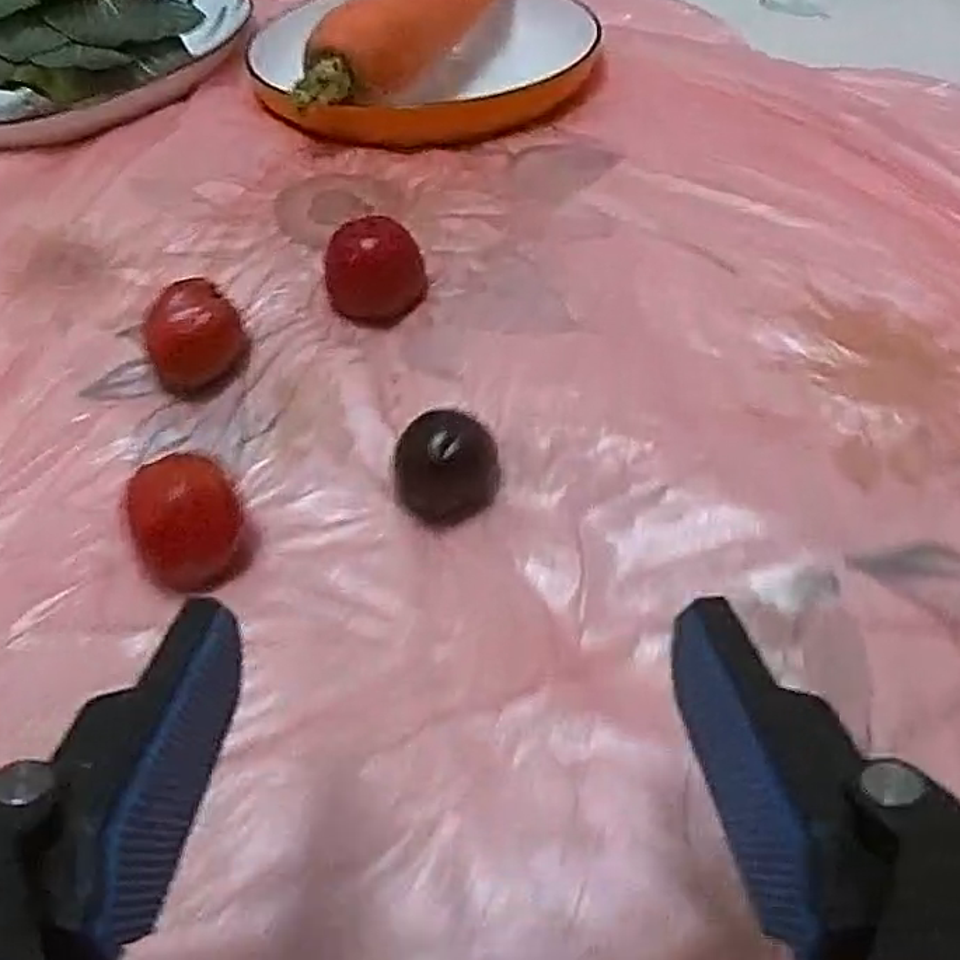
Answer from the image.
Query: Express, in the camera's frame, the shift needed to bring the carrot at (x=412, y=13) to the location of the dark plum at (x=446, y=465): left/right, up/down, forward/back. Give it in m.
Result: Right by 0.017 meters; down by 0.185 meters; back by 0.147 meters
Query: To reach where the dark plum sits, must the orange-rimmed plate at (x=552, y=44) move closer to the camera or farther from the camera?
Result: Closer
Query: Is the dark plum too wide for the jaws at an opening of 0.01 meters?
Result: Yes
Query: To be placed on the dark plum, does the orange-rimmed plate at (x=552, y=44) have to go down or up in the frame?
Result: Down
